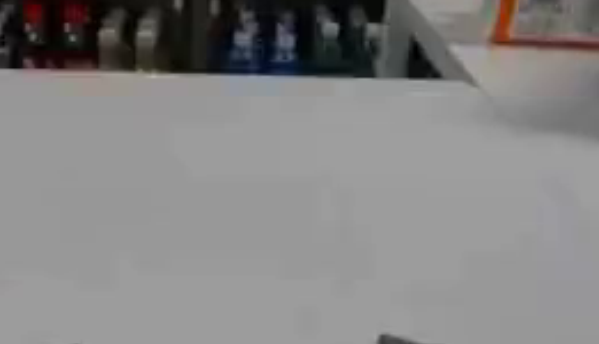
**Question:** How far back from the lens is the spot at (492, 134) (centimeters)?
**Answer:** 62.0

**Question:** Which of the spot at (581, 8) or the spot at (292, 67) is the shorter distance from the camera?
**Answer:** spot at (581, 8)

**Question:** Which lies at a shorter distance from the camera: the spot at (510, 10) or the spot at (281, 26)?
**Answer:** spot at (510, 10)

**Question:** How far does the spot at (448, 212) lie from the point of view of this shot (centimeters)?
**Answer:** 50.8

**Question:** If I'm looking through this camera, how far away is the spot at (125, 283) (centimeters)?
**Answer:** 40.9

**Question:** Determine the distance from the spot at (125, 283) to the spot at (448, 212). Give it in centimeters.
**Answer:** 21.8

